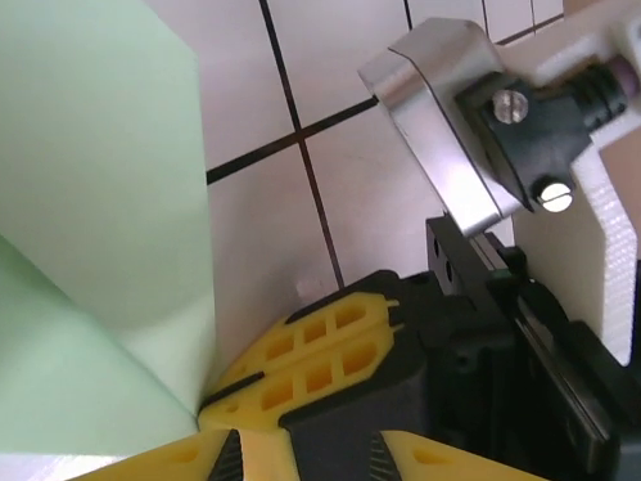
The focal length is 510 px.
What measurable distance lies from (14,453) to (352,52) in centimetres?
18.1

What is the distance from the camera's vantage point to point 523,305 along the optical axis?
132mm

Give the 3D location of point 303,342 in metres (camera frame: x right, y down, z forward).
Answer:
(-0.005, 0.030, 0.148)

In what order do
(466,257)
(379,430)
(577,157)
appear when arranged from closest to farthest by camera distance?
(577,157) < (379,430) < (466,257)

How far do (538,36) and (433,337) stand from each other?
0.219 ft

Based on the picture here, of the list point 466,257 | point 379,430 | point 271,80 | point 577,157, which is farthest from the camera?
point 271,80

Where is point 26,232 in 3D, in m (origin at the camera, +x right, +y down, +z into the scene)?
(-0.064, -0.002, 0.107)

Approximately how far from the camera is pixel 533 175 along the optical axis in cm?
9.8

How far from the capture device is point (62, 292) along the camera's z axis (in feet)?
0.385

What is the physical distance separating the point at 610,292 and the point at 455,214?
0.120ft

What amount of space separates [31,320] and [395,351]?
0.280ft

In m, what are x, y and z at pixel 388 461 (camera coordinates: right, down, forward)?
(0.011, 0.034, 0.078)

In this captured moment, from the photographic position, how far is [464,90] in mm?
97

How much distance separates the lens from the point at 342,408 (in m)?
0.117

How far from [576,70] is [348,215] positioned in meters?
0.121

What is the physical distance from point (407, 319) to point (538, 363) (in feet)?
0.108

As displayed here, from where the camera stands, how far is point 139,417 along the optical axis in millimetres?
133

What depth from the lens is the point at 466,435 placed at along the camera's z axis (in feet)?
0.420

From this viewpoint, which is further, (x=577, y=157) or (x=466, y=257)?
(x=466, y=257)

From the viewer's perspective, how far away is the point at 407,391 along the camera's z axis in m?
0.114

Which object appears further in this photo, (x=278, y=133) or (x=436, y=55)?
(x=278, y=133)

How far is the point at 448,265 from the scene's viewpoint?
154mm
